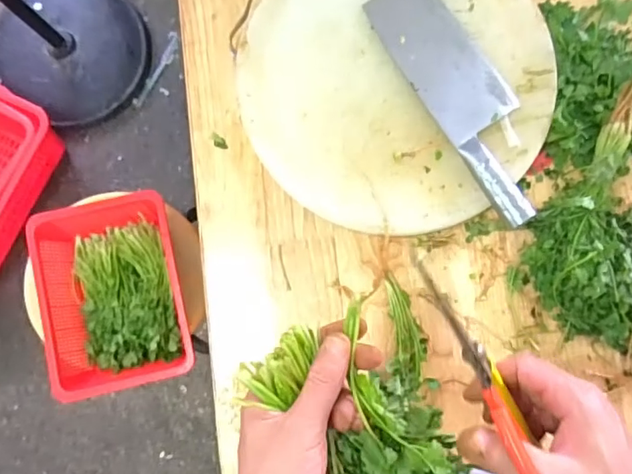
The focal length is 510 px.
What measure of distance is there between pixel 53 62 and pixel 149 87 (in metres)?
0.231

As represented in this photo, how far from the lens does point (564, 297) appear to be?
22.64 inches

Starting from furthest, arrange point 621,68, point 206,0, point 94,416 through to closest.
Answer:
point 94,416 > point 206,0 > point 621,68

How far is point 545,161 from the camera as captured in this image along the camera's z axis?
603 millimetres

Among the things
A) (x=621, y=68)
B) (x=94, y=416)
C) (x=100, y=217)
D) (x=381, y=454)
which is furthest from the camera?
(x=94, y=416)

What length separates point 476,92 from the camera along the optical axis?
576 mm

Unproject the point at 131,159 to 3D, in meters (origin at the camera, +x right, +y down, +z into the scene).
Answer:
(-0.481, -0.205, 1.433)

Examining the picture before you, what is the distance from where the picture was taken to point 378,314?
1.981 ft

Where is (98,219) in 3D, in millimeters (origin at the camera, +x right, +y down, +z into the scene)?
(-371, -30, 937)

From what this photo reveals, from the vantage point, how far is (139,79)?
1421mm

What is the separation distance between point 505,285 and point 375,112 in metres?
0.255

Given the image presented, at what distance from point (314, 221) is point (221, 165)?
131 millimetres

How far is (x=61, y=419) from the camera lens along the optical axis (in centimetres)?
138.5

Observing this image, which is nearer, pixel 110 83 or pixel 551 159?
pixel 551 159

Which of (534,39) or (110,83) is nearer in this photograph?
(534,39)

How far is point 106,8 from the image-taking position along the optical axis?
4.649 feet

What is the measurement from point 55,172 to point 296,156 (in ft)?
3.501

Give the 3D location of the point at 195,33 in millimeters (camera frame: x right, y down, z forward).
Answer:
(-146, -251, 663)

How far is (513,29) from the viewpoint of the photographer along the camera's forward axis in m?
0.586

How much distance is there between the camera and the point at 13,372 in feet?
4.582

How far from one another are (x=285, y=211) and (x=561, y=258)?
1.077ft

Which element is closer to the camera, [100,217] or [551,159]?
[551,159]

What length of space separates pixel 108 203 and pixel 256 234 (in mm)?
418
